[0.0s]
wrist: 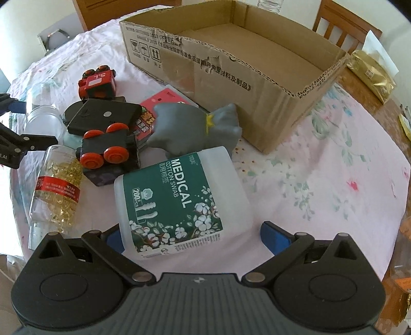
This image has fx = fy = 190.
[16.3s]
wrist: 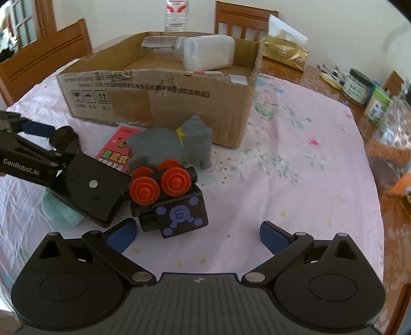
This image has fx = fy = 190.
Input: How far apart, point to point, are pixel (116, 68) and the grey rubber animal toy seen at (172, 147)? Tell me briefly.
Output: Just about 25.6 centimeters.
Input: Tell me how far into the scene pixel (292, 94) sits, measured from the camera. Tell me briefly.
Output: Roughly 29.5 centimeters from the viewpoint.
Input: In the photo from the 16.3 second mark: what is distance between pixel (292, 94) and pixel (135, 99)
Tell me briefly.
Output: Around 27.0 centimeters.
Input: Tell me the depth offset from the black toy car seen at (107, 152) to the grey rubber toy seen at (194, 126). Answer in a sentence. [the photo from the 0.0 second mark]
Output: It's 2.1 centimeters deeper.
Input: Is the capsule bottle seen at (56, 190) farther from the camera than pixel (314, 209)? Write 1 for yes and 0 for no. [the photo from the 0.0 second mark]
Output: 0
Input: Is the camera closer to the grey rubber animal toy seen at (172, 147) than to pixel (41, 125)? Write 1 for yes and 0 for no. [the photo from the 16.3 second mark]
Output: 1
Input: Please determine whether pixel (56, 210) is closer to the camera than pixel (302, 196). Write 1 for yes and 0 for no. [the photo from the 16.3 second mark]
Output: 1
